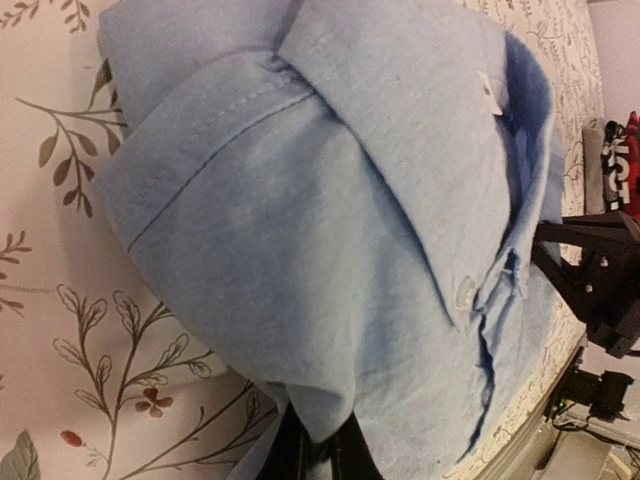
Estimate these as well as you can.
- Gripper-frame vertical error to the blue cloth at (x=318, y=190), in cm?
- The up/down move of the end effector in its own frame that lines it up with the blue cloth at (x=318, y=190) is 5.8 cm up.
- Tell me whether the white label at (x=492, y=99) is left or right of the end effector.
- Easy: right.
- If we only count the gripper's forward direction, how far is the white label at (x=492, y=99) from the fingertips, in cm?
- That'd be 11.9 cm.
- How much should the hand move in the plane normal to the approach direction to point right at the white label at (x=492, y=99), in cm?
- Shift 9.8 cm to the right and 8.6 cm up.
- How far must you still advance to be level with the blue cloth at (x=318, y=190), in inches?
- 1.1 in in the pointing direction.
